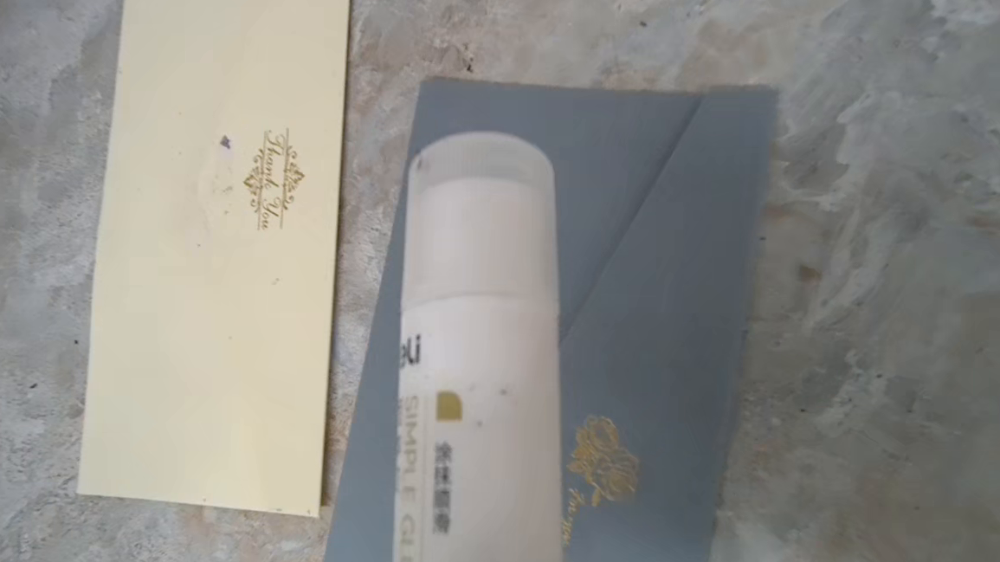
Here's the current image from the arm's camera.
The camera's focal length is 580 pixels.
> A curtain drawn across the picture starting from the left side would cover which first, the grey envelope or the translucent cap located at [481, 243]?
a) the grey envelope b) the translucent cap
b
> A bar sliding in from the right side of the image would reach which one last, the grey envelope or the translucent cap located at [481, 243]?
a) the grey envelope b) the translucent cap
b
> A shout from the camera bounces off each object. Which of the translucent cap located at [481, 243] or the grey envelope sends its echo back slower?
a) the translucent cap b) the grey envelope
b
